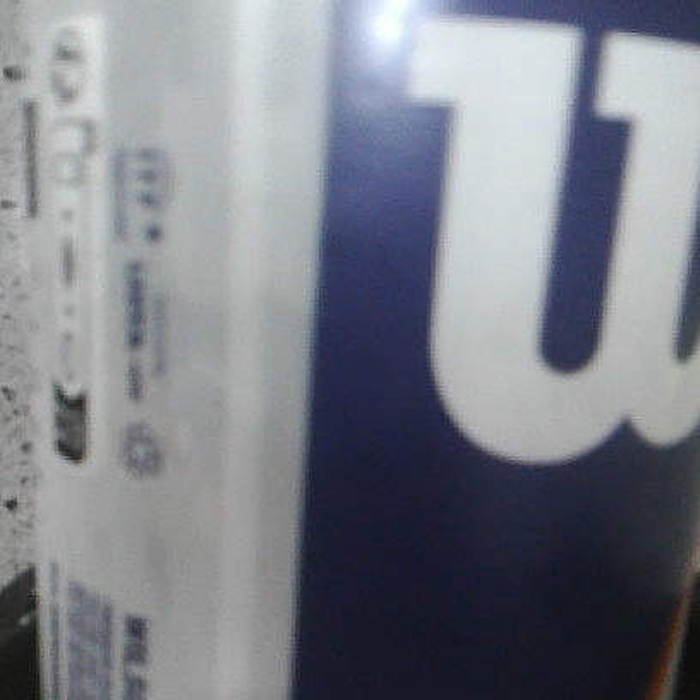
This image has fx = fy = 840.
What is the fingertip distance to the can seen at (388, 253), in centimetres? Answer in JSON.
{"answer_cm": 7.0}
